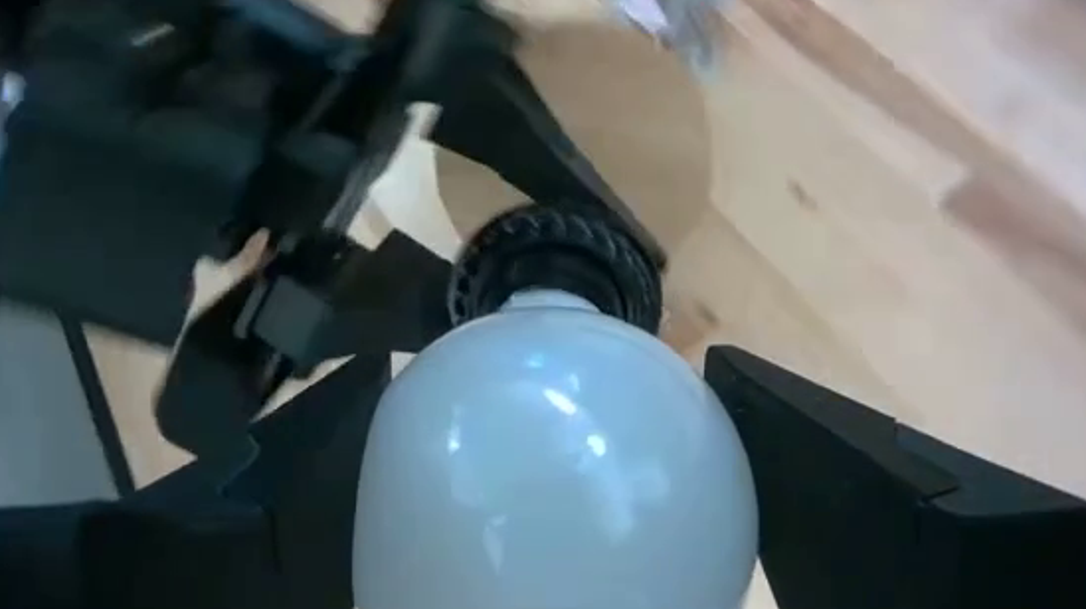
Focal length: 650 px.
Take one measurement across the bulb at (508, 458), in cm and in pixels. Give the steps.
Physical size ≈ 5.0 cm
Endpoints: (364, 458), (744, 458)
Apparent size = 744 - 364 = 380 px
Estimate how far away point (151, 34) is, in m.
0.107
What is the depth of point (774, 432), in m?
0.083
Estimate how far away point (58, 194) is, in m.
0.104
